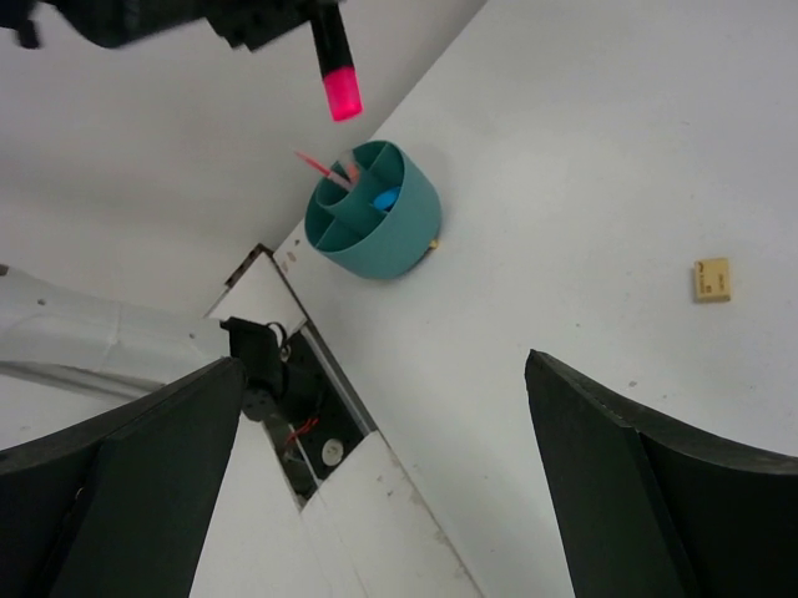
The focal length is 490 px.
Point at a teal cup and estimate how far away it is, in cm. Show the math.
Position in the image: (378, 243)
Edges: (330, 259), (419, 170)
Span in pixels = √((419 - 330)² + (259 - 170)²) = 126 px
Real span ≈ 13.7 cm
Depth = focal length × real span / span in pixels = 490 × 13.7 / 126 = 53.3 cm
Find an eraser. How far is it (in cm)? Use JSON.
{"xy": [713, 280], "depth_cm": 37.8}
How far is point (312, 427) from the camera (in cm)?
57.7
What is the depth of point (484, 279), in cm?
51.9
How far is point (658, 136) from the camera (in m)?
0.465
